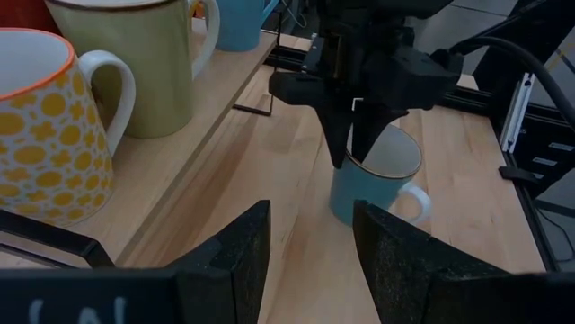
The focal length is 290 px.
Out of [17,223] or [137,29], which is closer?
[17,223]

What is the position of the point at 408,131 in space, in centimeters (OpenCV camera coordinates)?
(23.0, -6.4, 56.3)

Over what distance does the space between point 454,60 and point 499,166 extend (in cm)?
39.3

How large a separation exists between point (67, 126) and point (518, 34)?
0.676 m

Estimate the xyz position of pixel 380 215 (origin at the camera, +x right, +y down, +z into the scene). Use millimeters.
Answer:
(28, 16, 90)

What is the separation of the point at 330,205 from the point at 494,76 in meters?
0.517

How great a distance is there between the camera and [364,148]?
31.9cm

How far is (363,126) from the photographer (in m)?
0.312

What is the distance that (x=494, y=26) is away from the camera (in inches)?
20.79

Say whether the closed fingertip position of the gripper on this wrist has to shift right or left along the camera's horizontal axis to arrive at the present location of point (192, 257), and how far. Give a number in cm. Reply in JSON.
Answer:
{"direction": "left", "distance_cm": 3.1}

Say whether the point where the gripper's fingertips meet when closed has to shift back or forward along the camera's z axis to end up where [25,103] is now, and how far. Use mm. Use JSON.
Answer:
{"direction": "forward", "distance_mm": 25}

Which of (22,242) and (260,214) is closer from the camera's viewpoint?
(260,214)

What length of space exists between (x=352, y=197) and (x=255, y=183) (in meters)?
0.151

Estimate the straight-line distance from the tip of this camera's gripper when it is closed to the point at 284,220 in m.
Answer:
0.293

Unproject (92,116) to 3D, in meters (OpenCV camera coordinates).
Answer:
(-0.120, -0.029, 0.174)

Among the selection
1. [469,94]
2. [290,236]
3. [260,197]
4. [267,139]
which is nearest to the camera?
[290,236]

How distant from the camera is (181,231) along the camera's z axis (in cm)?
36.9

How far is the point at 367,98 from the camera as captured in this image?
0.275 meters

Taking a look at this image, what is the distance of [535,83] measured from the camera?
1.868 ft

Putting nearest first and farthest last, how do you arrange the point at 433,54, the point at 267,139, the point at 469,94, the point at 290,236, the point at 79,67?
the point at 79,67, the point at 433,54, the point at 290,236, the point at 267,139, the point at 469,94

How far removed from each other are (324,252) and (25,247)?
28.9cm

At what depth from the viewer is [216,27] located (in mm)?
257

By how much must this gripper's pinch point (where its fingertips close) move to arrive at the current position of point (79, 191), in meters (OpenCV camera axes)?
(-0.145, -0.002, 0.075)

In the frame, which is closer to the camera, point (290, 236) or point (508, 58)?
point (290, 236)

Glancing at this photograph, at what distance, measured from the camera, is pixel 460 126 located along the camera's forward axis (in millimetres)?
595

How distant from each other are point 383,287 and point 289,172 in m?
0.379

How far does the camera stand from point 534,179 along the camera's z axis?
49.7 cm
